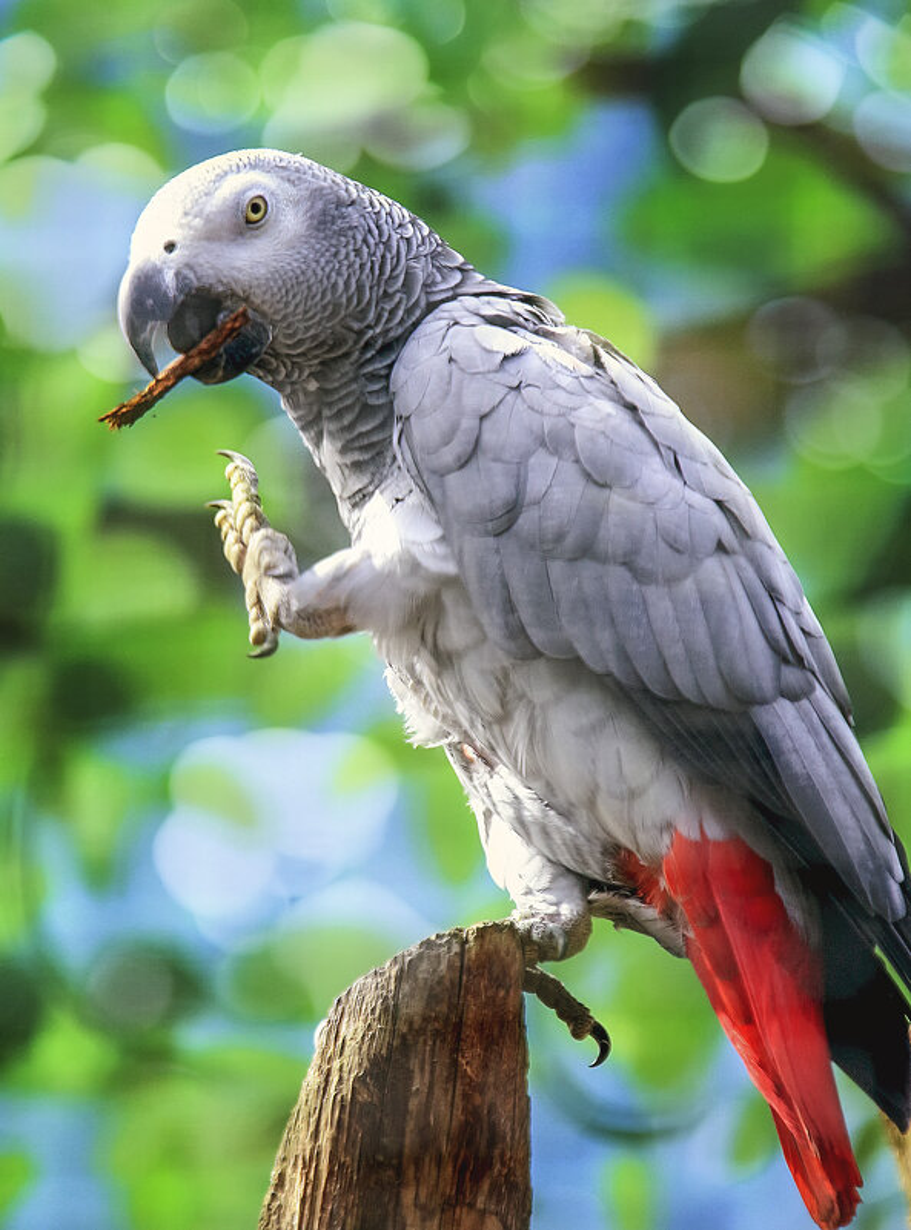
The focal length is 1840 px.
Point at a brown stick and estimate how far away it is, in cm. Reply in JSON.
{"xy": [175, 372], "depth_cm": 41.0}
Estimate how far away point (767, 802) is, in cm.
39.5
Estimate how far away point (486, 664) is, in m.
0.402
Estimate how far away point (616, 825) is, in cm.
40.6
